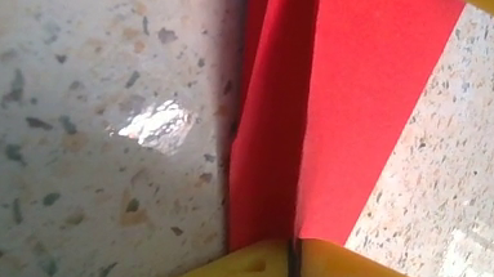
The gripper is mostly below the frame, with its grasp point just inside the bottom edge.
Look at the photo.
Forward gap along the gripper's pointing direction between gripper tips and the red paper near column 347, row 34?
0.9 in.
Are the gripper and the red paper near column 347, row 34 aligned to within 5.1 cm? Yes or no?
Yes.
